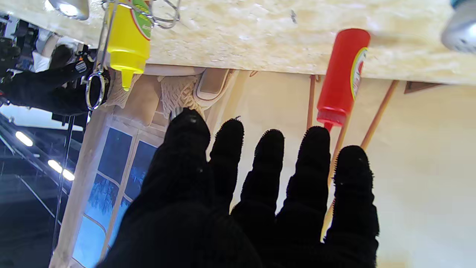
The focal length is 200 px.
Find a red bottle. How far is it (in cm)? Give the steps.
Position in the image: (341, 85)
Edges: (326, 74), (359, 84)
Size in pixels = sqrt((359 - 326)**2 + (84 - 74)**2) = 34 px
Real size ~ 4.8 cm
Distance from the camera = focal length * real size / size in pixels = 200 * 4.8 / 34 = 28.2 cm
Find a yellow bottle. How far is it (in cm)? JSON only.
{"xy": [129, 38], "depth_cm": 23.3}
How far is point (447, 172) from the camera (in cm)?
36.1
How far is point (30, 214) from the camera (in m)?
2.417
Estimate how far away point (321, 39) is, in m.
0.322
